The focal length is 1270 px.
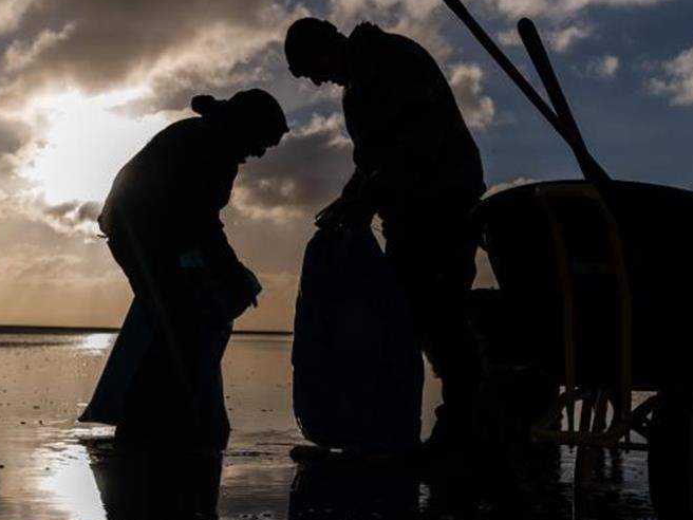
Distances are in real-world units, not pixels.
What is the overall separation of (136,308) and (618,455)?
8.74ft

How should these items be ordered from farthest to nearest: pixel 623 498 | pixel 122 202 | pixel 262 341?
pixel 262 341 > pixel 122 202 > pixel 623 498

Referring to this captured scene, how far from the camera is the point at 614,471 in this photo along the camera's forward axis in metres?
5.87

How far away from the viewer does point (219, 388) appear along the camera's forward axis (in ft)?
22.8

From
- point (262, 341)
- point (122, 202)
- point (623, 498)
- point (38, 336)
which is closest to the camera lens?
point (623, 498)

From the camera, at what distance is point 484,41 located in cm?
488

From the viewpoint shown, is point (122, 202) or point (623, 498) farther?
point (122, 202)

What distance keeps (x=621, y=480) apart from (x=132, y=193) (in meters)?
2.92

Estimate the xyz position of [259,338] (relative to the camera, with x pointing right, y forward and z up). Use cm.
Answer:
(-439, 6398, -396)

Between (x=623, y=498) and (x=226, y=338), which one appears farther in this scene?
(x=226, y=338)

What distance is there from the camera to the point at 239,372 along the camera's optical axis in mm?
16545

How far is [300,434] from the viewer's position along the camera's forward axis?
767 centimetres

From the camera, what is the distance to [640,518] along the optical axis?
463cm

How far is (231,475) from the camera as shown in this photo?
5613mm

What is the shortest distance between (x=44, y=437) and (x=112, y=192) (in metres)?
1.49

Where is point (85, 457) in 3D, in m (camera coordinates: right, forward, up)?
(-1.28, 6.20, -0.97)

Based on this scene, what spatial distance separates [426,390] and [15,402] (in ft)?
15.4

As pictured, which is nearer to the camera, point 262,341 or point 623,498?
point 623,498

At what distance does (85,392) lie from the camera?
12.0 m

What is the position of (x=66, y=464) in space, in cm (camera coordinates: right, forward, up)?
(-131, 588, -95)

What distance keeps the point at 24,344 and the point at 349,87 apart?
3838 cm

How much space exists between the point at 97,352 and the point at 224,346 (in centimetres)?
2599

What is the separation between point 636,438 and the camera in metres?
9.95
